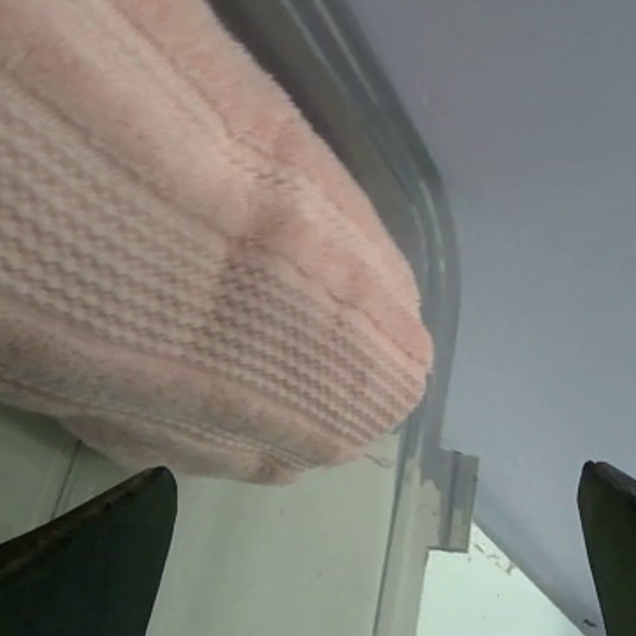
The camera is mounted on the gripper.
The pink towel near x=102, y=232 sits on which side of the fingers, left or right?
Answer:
Should be left.
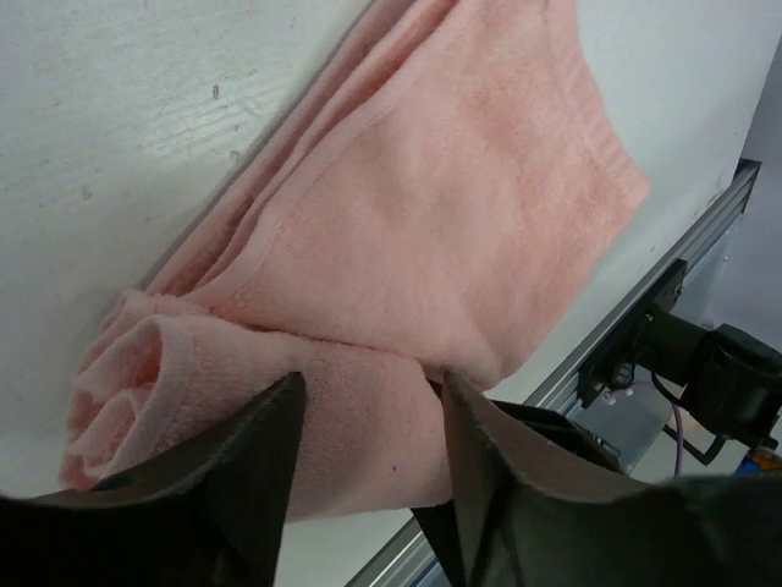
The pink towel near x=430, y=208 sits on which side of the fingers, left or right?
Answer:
Should be right.
